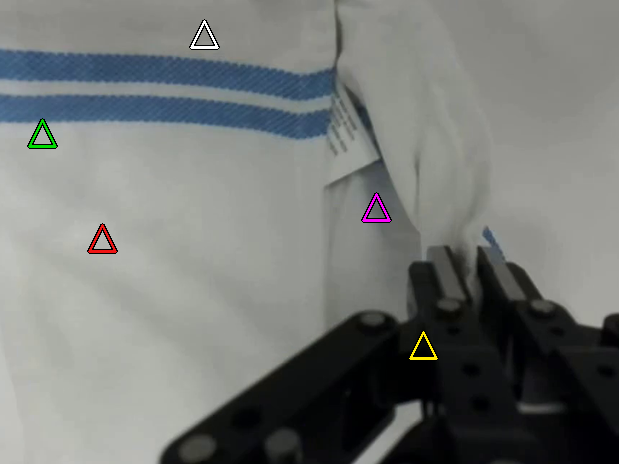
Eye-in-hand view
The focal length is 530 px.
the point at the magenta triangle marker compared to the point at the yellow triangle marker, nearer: The point at the yellow triangle marker.
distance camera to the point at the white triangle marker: 20.4 cm.
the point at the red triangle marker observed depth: 23.0 cm.
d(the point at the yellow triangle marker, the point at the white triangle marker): 14.6 cm.
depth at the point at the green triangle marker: 21.7 cm.
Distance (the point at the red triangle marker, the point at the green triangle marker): 4.6 cm.
